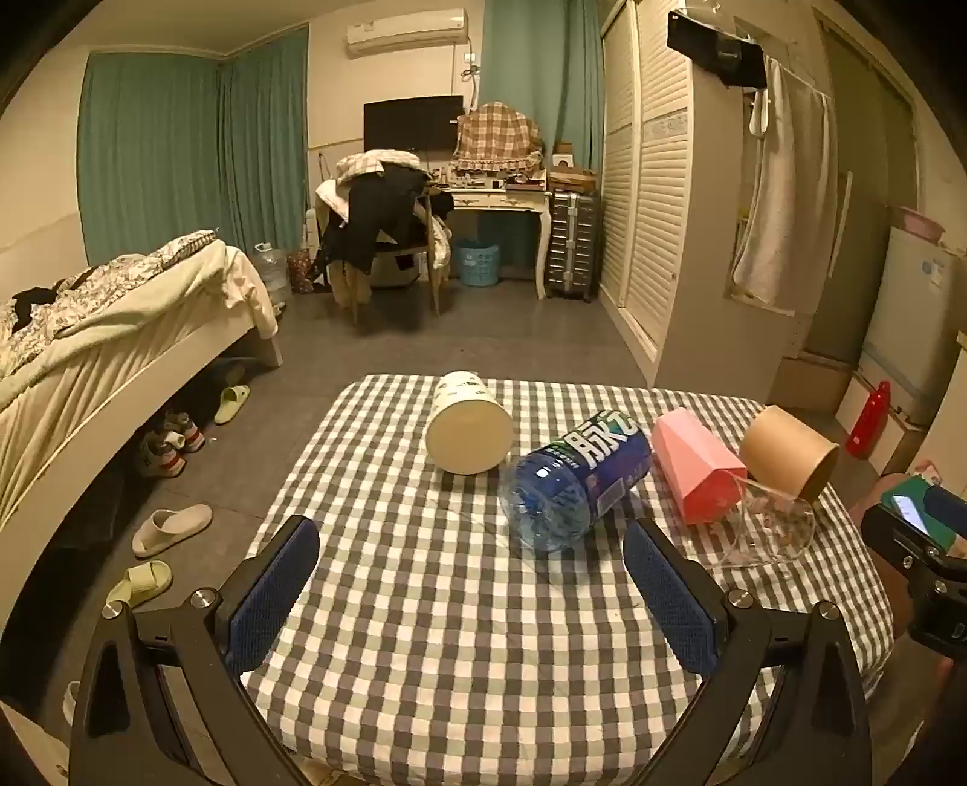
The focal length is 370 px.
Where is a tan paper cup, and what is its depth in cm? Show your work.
Position in the image: (468, 438)
Edge pixels: (429, 416), (513, 434)
Size in the image = sqrt((513 - 429)^2 + (434 - 416)^2) = 86 px
Actual size: about 6.9 cm
Distance from the camera = focal length * actual size / size in the image = 370 * 6.9 / 86 = 29.7 cm
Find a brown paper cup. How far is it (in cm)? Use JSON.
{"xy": [784, 454], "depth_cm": 24.2}
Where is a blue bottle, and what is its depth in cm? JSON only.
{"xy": [562, 487], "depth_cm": 22.3}
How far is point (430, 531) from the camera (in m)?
0.266
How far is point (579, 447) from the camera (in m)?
0.245
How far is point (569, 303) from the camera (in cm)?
229.0
